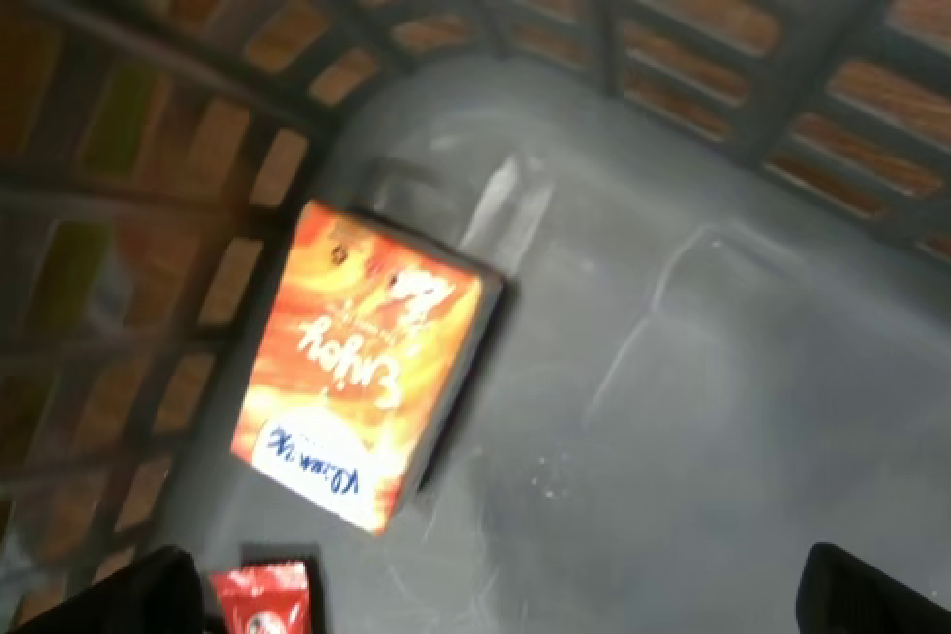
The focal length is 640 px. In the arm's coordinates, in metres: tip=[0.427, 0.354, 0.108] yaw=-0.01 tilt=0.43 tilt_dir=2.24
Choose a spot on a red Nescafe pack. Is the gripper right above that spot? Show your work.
Red Nescafe pack: at (267, 605)
Where the gripper would land: (583, 438)
Offset right in the image ≈ -0.099 m
Offset up in the image ≈ -0.060 m
Image right, in the arm's axes = (cos(yaw), sin(yaw)) = (cos(-0.01), sin(-0.01)) = (1.000, -0.010)
Image up, in the arm's axes = (-sin(yaw), cos(yaw)) = (0.010, 1.000)
Move = offset right × image right + offset up × image up = -0.099 × (1.000, -0.010) + (-0.060) × (0.010, 1.000) = (-0.100, -0.059) m
New position = tip + move = (0.427, 0.354) + (-0.100, -0.059) = (0.327, 0.295) m
Length of the move = √((-0.100)² + (-0.059)²) = 0.116 m
Lined up (within 0.02 m)? 0.116 ≥ 0.02, so no
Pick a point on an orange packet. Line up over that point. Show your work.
Orange packet: at (384, 304)
Where the gripper would land: (583, 438)
Offset right in the image ≈ -0.047 m
Offset up in the image ≈ 0.039 m
Image right, in the arm's axes = (cos(yaw), sin(yaw)) = (cos(-0.01), sin(-0.01)) = (1.000, -0.010)
Image up, in the arm's axes = (-sin(yaw), cos(yaw)) = (0.010, 1.000)
Move = offset right × image right + offset up × image up = -0.047 × (1.000, -0.010) + 0.039 × (0.010, 1.000) = (-0.047, 0.039) m
New position = tip + move = (0.427, 0.354) + (-0.047, 0.039) = (0.380, 0.393) m
Length of the move = √((-0.047)² + 0.039²) = 0.061 m
Lined up before the move (within 0.02 m)? 0.061 ≥ 0.02, so no
